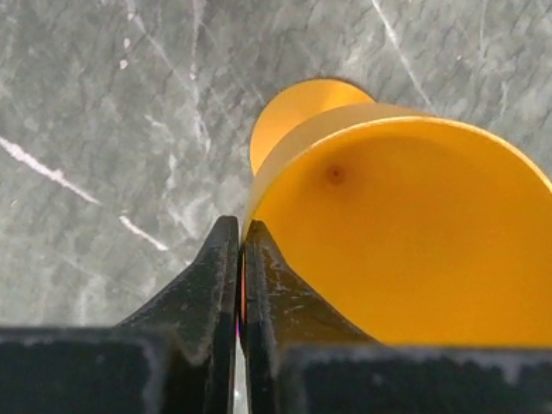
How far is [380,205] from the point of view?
0.652 ft

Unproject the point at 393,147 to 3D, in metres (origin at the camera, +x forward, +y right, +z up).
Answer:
(0.187, 0.039, 0.020)

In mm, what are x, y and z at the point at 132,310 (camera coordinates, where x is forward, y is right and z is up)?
(307, -80, -57)

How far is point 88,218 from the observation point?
0.957ft

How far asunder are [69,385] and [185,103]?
0.846 feet

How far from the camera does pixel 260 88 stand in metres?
0.281

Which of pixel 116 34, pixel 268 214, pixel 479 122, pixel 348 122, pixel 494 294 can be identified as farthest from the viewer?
pixel 479 122

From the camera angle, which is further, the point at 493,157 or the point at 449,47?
the point at 449,47

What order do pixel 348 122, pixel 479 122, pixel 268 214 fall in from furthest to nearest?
pixel 479 122 → pixel 268 214 → pixel 348 122

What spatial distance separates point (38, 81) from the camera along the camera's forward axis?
27.1 centimetres

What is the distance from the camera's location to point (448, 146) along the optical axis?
0.162 meters

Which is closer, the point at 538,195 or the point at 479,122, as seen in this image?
the point at 538,195

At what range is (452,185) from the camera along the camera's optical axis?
0.564 ft

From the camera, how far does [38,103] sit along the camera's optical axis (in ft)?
0.898

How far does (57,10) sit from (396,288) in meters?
0.208

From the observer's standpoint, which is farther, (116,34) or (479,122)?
(479,122)

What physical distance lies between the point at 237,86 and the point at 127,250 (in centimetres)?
10.6

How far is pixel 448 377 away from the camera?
3.4cm

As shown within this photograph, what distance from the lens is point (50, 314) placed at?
0.304 meters

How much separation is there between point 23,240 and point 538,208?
9.92 inches

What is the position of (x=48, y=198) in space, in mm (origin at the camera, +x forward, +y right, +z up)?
(287, -120, 4)

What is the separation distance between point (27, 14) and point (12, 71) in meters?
0.030

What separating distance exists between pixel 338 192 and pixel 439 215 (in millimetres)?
41
